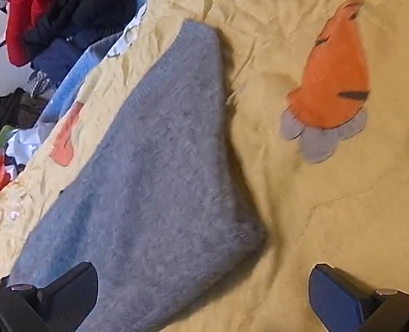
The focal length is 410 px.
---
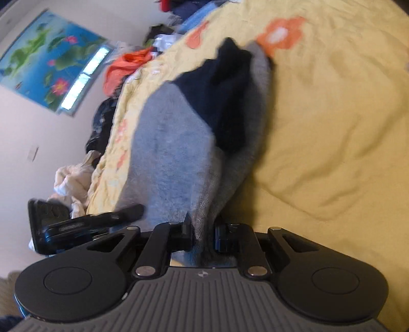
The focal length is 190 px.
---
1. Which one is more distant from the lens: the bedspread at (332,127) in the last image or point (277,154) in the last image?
point (277,154) in the last image
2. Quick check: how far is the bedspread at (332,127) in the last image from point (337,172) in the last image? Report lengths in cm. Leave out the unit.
3.3
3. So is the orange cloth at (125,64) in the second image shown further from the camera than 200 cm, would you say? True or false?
false
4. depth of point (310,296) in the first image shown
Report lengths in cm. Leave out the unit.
13.8
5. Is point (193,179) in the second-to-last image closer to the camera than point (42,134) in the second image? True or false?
true
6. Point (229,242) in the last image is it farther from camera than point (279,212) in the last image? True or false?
false
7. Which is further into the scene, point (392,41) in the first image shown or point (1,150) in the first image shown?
point (1,150) in the first image shown
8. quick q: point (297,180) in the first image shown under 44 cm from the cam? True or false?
true
